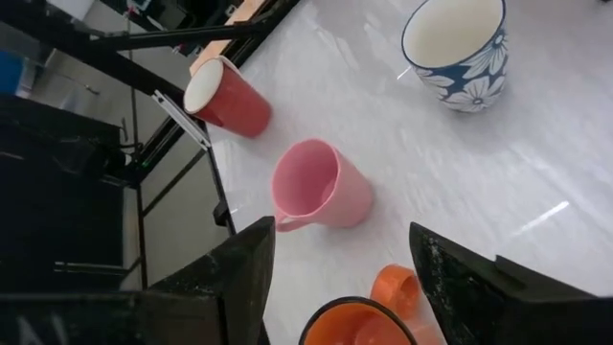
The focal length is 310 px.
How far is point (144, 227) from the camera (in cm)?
247.4
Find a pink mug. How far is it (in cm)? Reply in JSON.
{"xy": [337, 202], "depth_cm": 30.8}
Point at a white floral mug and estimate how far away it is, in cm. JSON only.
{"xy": [454, 34], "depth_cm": 26.5}
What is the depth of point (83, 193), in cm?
259.2
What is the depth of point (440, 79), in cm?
27.5
